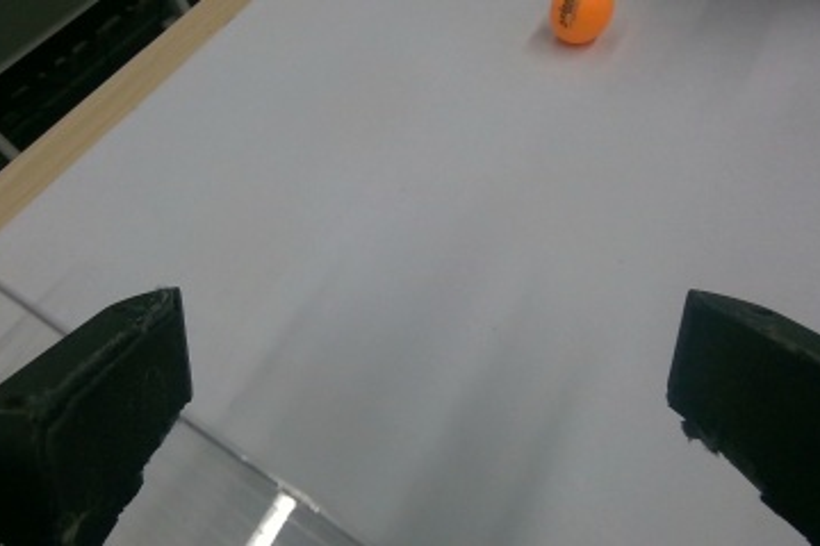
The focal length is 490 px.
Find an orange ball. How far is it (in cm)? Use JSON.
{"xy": [577, 28], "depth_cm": 31.7}
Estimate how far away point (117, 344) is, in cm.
6.8
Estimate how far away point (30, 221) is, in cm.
34.9
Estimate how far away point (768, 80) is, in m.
0.293
